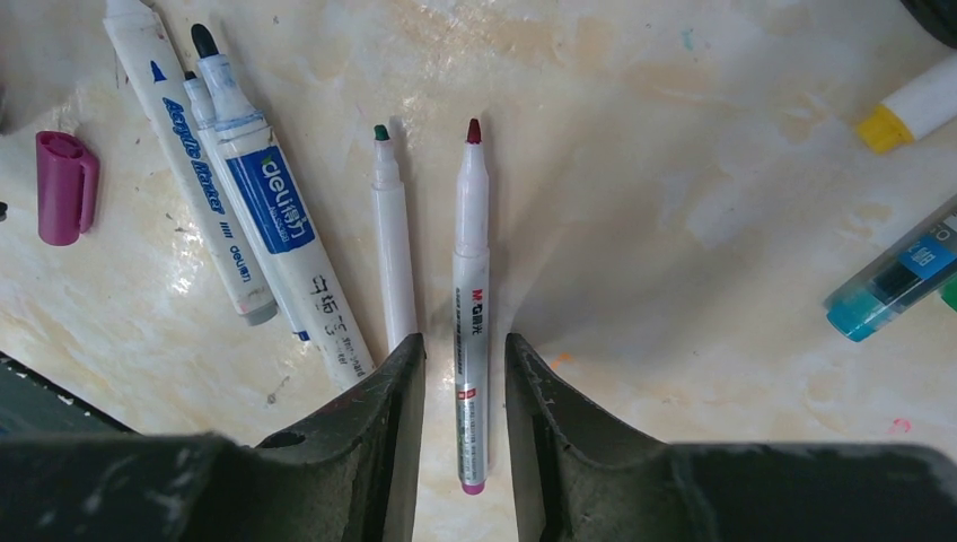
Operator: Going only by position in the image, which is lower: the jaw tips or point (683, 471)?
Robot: Point (683, 471).
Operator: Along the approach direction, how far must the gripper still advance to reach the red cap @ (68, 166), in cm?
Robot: 4.2 cm.
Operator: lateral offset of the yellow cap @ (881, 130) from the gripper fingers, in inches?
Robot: 3.2 in to the right.
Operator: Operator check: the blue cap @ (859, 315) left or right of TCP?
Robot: Right.
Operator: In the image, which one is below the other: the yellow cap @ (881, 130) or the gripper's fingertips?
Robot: The gripper's fingertips.
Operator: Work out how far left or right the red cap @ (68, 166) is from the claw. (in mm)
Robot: 123 mm to the left.
